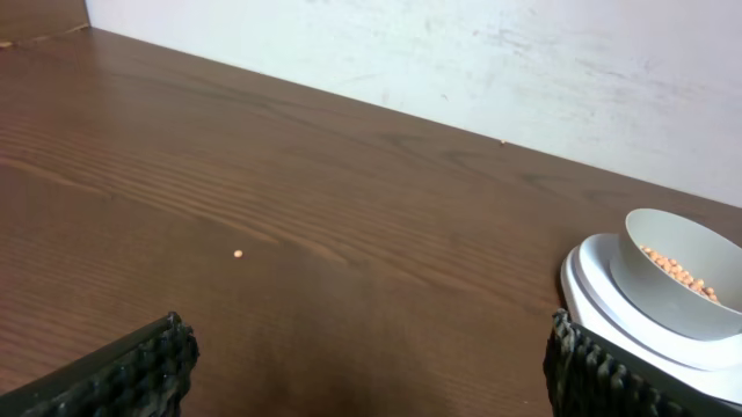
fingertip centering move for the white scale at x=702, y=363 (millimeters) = 246 to the right and 155 down
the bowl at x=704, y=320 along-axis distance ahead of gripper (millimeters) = 131
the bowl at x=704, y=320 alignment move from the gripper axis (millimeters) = 233 to the right and 114 down
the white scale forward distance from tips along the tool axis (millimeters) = 130
